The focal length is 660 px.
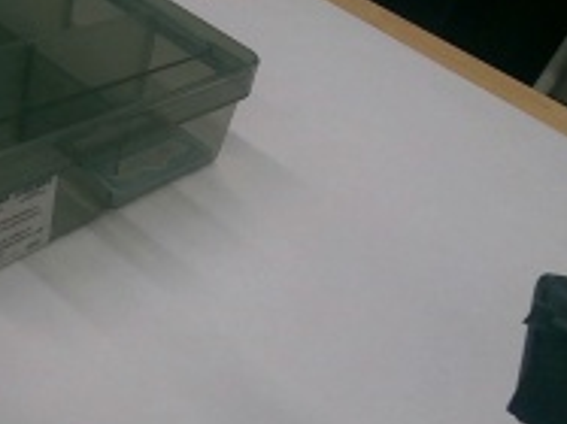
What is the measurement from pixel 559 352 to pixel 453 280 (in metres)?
0.177

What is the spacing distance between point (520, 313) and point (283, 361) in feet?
0.350

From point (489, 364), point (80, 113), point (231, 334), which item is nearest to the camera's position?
point (80, 113)

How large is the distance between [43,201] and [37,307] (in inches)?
1.23

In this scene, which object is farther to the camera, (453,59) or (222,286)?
(453,59)

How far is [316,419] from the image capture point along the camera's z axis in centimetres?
19.0

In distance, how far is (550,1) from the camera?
1612mm

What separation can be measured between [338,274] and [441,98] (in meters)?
0.180

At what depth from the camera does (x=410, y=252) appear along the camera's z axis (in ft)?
0.879

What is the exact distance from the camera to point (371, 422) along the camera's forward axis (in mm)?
196

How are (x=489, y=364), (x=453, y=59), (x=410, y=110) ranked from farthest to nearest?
1. (x=453, y=59)
2. (x=410, y=110)
3. (x=489, y=364)

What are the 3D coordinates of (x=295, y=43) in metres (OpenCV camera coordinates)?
(0.005, -0.094, 0.383)

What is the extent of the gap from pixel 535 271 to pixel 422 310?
6.9 cm

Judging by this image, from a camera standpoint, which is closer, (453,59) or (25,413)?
(25,413)

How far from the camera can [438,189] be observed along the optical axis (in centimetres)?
31.2

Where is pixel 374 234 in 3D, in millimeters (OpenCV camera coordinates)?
(35, 9, 269)

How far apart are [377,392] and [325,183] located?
0.105 metres

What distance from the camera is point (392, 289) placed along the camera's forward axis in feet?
0.809

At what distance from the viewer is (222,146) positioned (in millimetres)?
280

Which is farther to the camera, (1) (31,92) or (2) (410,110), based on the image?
(2) (410,110)

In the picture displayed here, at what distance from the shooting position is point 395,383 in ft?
0.693

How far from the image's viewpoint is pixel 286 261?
0.238m

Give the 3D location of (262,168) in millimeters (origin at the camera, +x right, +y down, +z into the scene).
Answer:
(-10, -18, 279)
